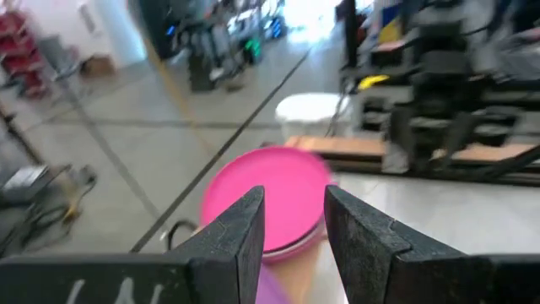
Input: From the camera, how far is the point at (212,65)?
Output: 4.12 m.
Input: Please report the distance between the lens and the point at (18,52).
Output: 4.39 m.
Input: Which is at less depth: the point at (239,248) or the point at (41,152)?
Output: The point at (239,248).
